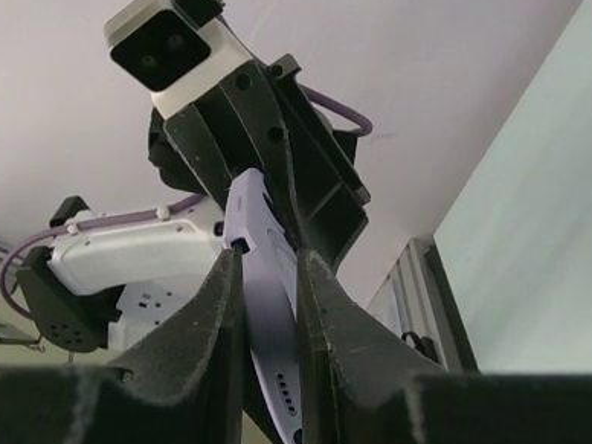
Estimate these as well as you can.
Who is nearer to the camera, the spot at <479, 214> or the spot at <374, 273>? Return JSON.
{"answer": "spot at <479, 214>"}
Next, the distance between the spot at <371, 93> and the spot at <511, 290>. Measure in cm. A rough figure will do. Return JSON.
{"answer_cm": 33}
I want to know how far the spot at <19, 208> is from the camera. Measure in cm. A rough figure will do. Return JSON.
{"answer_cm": 89}
